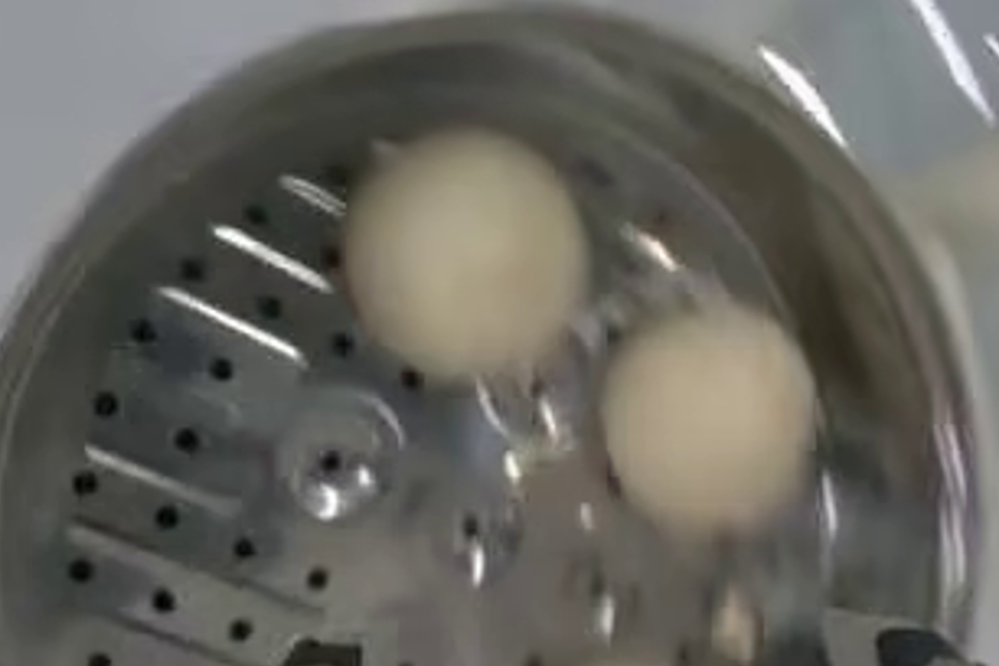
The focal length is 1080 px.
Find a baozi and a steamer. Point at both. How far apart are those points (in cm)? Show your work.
Baozi: at (465, 253), depth ~ 30.5 cm
Steamer: at (135, 523), depth ~ 31.2 cm
Difference in the image plane ~ 12.4 cm
Depth difference = 31.2 - 30.5 = 0.7 cm
Total distance = sqrt(difference in the image plane**2 + depth difference**2) = sqrt(12.4**2 + 0.7**2) = 12.4 cm
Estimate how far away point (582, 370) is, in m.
0.36
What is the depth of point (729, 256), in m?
0.38
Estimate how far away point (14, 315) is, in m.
0.23
